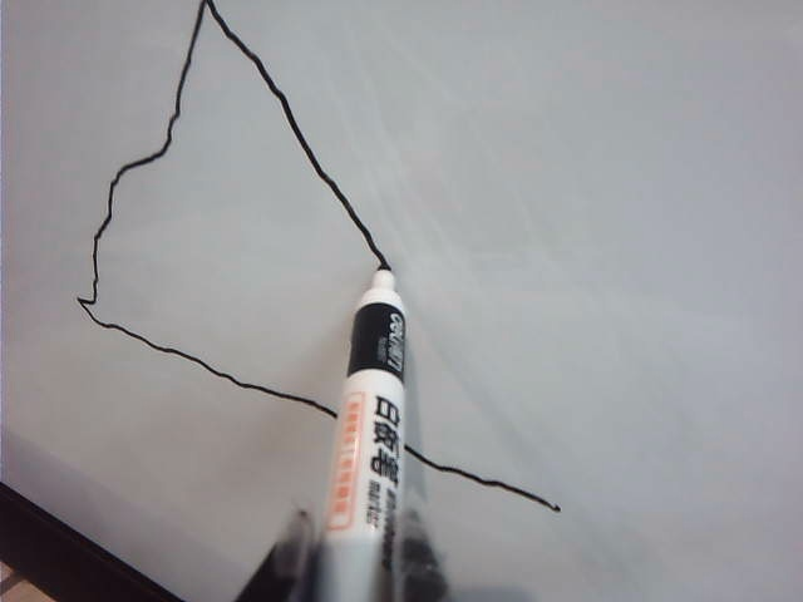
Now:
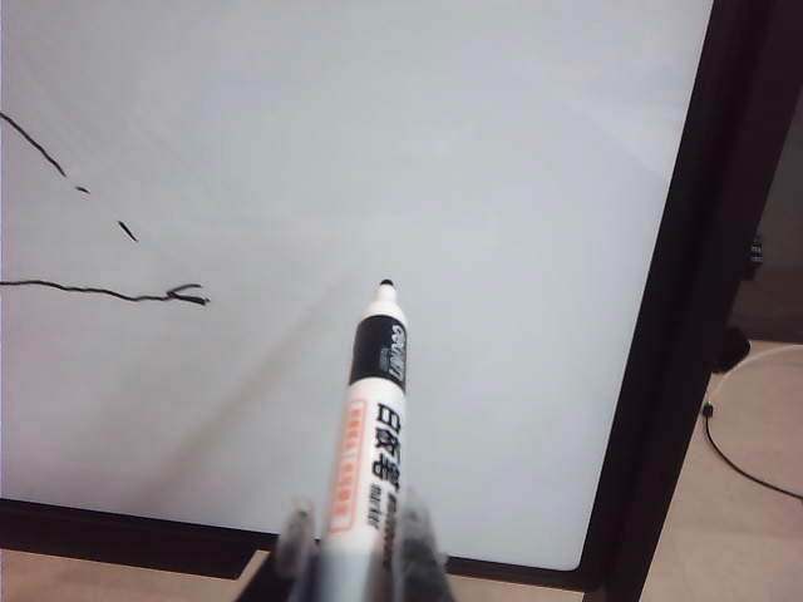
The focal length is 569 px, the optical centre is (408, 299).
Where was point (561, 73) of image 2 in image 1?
out of view
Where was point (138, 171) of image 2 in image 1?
[511, 293]
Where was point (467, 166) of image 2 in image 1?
out of view
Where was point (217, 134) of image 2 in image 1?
[691, 262]
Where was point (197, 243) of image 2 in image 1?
[575, 424]
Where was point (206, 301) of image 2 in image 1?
[557, 509]
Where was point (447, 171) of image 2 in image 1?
out of view
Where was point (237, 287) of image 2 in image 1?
[623, 509]
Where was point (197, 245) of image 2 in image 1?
[574, 426]
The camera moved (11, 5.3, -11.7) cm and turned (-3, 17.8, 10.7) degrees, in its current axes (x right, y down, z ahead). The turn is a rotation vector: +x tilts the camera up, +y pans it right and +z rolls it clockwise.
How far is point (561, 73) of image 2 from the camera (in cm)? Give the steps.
In image 1: out of view, so can't triangulate
Estimated depth ~ 24.2 cm
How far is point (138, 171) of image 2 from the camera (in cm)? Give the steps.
In image 1: (511, 293)
Lens distortion: small
With the camera's turn undone = (511, 293) rotated by (3, -17.8, -10.7) degrees = (328, 261)
Disparity in x = 328 - 138 = 190 px
Pixels from centre = 328 - 408 = -80 px
Depth = (focal length * move right - pixels from centre * move ahead) / disparity = (569 * 11 - (-80) * (-11.7)) / 190 = (6259 - 936) / 190 = 5323 / 190 = 28.0 cm
